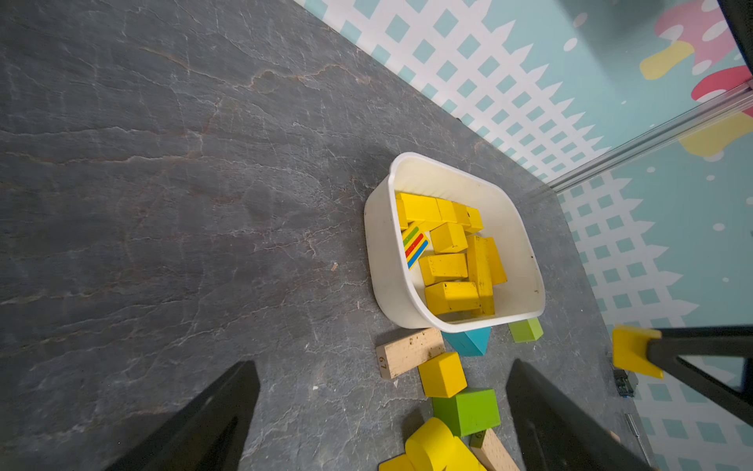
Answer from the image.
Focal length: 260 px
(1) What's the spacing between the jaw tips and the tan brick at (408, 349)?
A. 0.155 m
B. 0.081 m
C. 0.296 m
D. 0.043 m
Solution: A
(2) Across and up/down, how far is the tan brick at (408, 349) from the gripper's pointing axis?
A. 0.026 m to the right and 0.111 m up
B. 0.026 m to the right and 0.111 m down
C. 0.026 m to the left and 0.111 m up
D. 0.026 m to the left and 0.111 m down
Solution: B
